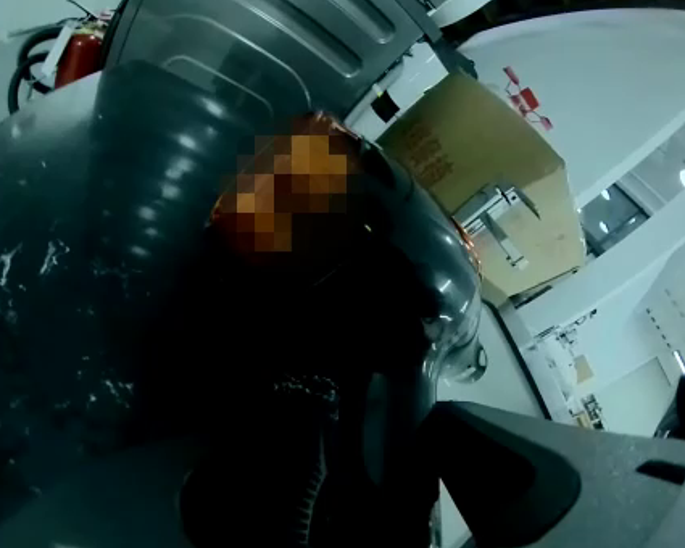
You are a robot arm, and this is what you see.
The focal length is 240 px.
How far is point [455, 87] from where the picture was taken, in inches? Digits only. 22.4
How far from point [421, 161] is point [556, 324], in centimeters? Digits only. 138.2
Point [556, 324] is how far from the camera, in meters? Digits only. 1.124
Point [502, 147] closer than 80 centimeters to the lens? Yes.
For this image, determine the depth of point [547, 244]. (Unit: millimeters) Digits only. 475
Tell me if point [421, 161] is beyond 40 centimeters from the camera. Yes.
